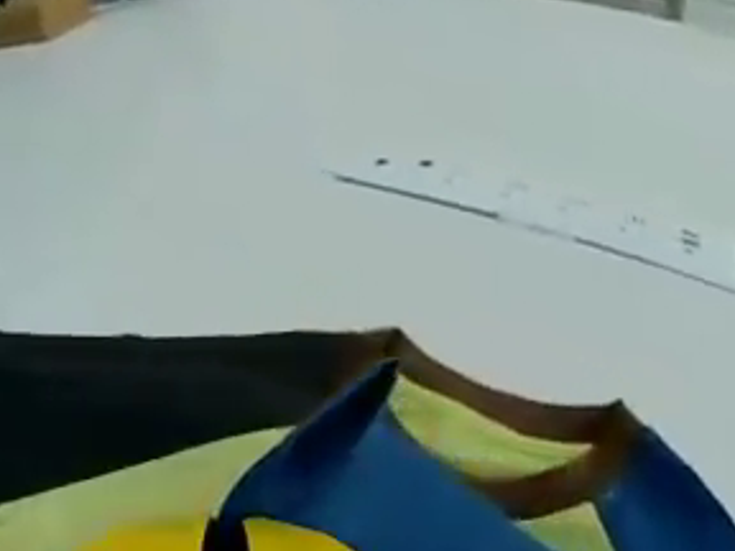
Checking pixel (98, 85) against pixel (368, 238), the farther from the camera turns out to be pixel (98, 85).
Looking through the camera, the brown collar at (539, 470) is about 0.21 m away.
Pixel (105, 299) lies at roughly 0.31 m from the camera.
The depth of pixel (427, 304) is 0.30 m.
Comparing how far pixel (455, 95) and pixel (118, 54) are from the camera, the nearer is pixel (455, 95).
